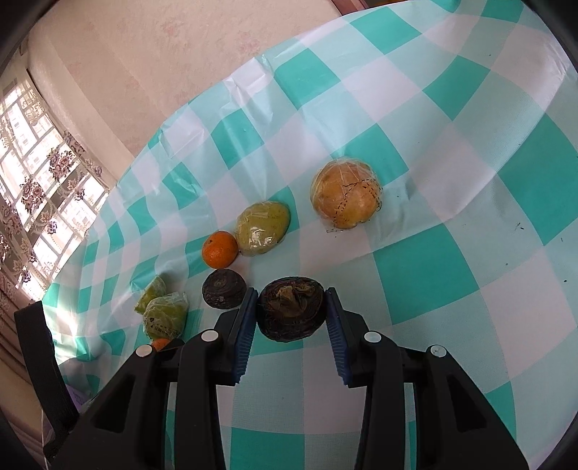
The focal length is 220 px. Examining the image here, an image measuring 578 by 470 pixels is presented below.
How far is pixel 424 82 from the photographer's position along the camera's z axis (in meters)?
0.14

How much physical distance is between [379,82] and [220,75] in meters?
0.62

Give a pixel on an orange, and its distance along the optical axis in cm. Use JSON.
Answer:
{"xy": [219, 250], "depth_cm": 21.9}

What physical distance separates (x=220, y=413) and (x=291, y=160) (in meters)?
0.24

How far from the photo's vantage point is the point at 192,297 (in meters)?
0.24

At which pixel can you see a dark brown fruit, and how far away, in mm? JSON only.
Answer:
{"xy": [291, 307], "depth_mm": 106}

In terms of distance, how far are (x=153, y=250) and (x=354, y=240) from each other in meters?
0.31

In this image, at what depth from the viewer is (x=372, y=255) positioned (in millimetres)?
147

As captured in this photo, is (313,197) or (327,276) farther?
(313,197)

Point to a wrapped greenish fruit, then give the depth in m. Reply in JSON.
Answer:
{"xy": [262, 228], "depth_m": 0.208}

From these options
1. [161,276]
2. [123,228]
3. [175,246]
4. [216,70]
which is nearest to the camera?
[161,276]

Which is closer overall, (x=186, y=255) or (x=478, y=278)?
(x=478, y=278)

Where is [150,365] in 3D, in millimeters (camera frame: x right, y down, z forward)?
(-48, 43, 56)

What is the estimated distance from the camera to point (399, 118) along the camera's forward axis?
0.16m

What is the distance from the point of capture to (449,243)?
0.384 feet

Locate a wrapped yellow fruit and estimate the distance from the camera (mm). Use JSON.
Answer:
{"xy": [347, 195], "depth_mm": 158}

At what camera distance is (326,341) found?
0.411 feet

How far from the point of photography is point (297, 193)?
0.23m

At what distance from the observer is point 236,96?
0.22 m

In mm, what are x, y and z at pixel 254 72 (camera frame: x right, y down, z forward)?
(-41, -193, 200)

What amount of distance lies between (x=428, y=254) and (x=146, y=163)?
0.37 m
